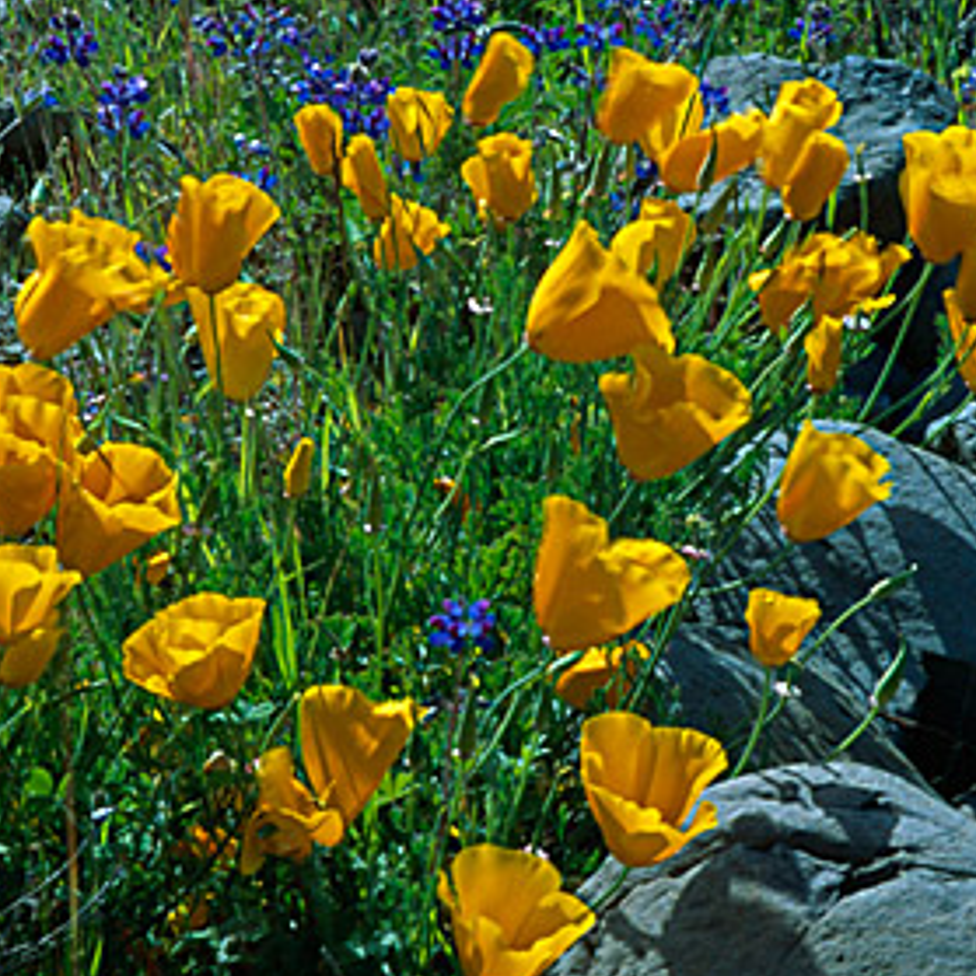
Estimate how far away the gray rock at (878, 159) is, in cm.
318.4
